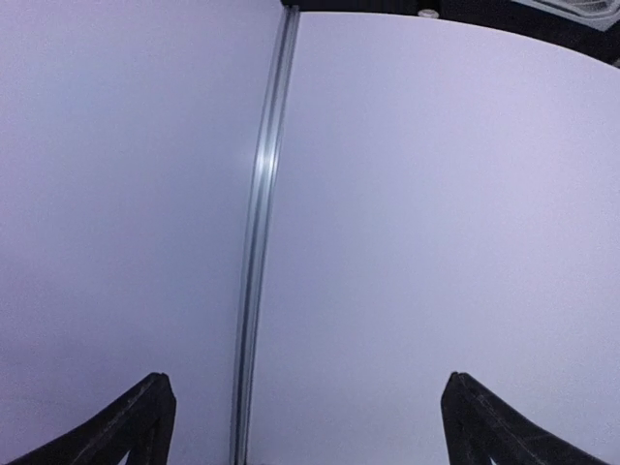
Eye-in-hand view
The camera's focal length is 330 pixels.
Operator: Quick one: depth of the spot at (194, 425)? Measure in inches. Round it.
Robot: About 16 inches
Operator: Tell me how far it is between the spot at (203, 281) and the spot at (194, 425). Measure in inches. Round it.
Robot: About 9 inches
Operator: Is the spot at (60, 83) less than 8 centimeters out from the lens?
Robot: No
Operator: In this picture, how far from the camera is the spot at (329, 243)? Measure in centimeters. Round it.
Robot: About 56 centimeters
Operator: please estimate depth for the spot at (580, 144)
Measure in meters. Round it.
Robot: About 0.47 meters
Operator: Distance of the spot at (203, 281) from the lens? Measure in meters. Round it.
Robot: About 0.43 meters
